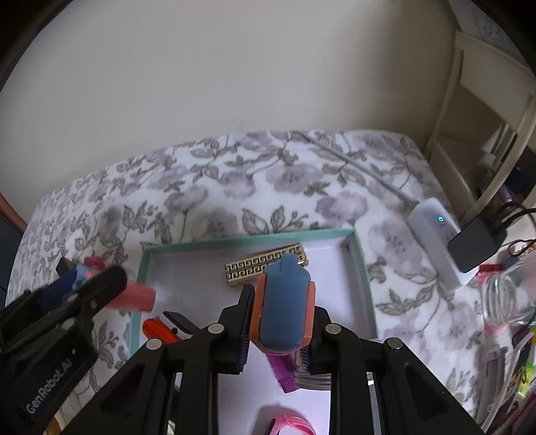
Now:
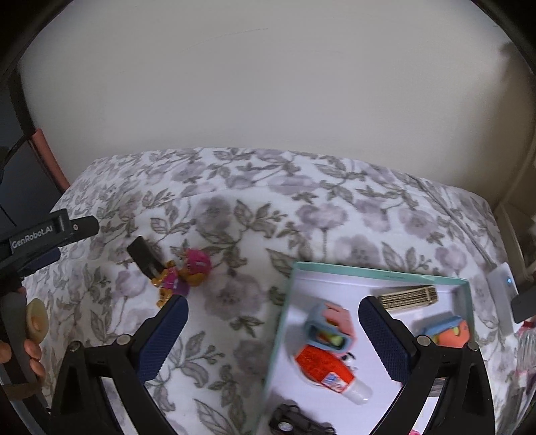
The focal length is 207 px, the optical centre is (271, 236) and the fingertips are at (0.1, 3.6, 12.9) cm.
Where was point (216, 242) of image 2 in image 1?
[110, 246]
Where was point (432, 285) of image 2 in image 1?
[300, 242]
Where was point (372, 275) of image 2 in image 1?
[215, 246]
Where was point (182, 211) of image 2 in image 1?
[92, 227]
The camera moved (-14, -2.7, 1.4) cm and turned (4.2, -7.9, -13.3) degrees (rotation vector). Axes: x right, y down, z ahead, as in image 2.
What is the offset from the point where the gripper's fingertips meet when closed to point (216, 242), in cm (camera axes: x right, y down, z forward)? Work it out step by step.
Match in image 1: (110, 246)
Lens distortion: too large to triangulate
Depth: about 26.5 cm
Right of the camera: about -7.3 cm
Down from the camera: about 0.8 cm
From the fingertips = (right, down, depth) - fingertips = (-7.3, 0.8, 26.5) - (0.1, 3.6, 12.9) = (-7.4, -2.8, 13.6) cm
Is that point where the fingertips would close? no
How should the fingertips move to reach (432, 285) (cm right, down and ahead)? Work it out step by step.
Match in image 1: (300, 242)
Lens distortion: too large to triangulate
Depth: about 18.4 cm
Right of the camera: about 19.0 cm
Down from the camera: about 5.8 cm
From the fingertips = (right, down, depth) - fingertips = (19.0, 5.8, 18.4) - (0.1, 3.6, 12.9) = (18.9, 2.2, 5.5) cm
Is that point where the fingertips would close? no
